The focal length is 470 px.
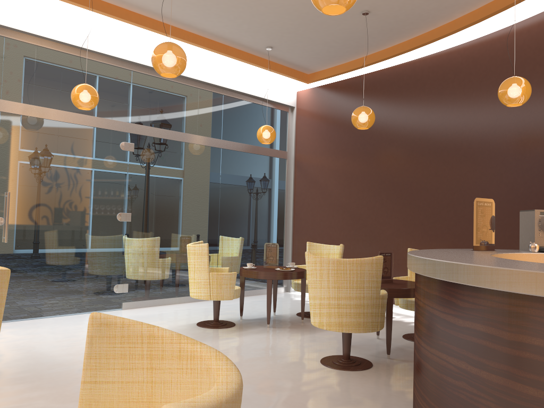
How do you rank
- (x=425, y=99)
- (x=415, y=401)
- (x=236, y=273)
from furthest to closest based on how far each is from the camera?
(x=425, y=99)
(x=236, y=273)
(x=415, y=401)

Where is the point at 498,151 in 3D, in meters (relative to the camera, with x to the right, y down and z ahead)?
(2.83, -0.66, 5.88)

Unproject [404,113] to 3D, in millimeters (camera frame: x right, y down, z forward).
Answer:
(2014, -1382, 7186)

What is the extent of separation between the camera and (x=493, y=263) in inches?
88.7

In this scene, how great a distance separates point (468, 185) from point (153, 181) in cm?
442

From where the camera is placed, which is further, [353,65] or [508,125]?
[353,65]

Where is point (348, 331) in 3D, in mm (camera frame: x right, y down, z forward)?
(657, 1089, 4034)

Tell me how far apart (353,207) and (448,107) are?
2.21 m

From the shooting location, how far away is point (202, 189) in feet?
24.8

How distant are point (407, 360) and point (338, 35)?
4548 mm

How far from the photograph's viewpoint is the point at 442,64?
668cm

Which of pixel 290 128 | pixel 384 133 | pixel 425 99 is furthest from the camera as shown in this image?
pixel 290 128

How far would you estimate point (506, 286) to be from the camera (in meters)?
2.01

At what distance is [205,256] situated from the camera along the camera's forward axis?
18.0ft

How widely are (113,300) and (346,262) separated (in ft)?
12.7

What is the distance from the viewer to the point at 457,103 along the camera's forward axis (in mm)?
6455

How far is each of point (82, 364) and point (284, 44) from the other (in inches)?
207

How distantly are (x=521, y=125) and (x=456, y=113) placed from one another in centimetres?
100

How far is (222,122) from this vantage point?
309 inches

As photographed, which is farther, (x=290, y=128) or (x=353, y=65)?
(x=290, y=128)

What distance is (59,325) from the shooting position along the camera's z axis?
218 inches

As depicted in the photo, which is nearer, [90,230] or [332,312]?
[332,312]

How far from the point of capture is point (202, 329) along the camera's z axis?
5537 mm
